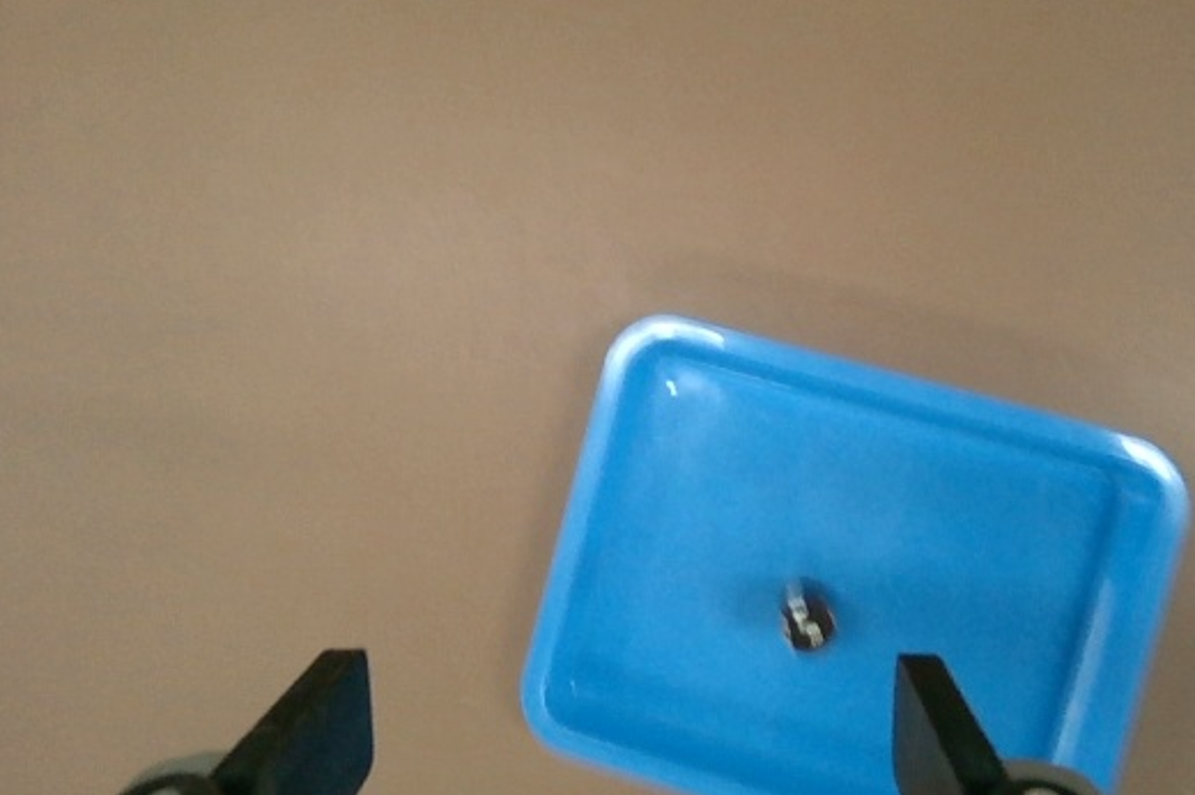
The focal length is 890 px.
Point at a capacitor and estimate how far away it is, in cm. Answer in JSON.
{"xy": [807, 616], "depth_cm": 49.6}
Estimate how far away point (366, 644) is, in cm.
56.1
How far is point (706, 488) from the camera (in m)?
0.54
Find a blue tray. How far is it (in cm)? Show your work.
Pixel: (635, 400)
Endpoints: (560, 527), (1143, 681)
Span in pixels = √((1143 − 560)² + (681 − 527)²) = 603 px
Real span ≈ 33.7 cm
Distance from the camera = focal length × real span / span in pixels = 890 × 33.7 / 603 = 49.7 cm
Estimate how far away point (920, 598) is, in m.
0.53
